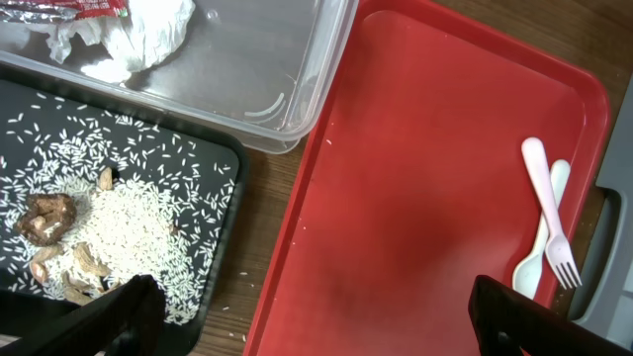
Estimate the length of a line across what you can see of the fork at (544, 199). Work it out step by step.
Actual span: about 16.3 cm
Edges: (527, 138), (568, 287)
Span in pixels = sqrt((568 - 527)^2 + (287 - 138)^2) = 155 px
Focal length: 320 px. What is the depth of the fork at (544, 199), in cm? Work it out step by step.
Depth = focal length * actual span / span in pixels = 320 * 16.3 / 155 = 33.7 cm
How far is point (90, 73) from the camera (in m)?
0.25
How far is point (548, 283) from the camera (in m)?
0.34
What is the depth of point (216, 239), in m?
0.29
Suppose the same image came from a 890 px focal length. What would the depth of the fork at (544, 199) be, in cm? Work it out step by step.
Depth = focal length * actual span / span in pixels = 890 * 16.3 / 155 = 93.6 cm
